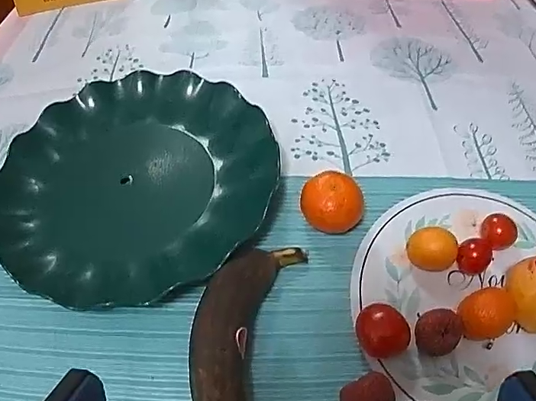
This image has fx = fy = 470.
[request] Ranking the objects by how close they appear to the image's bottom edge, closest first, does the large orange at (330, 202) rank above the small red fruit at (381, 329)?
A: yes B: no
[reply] B: no
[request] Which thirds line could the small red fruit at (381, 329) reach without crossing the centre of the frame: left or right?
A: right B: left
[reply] A: right
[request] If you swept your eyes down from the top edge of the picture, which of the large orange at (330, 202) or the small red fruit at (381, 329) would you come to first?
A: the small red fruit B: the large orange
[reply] B: the large orange
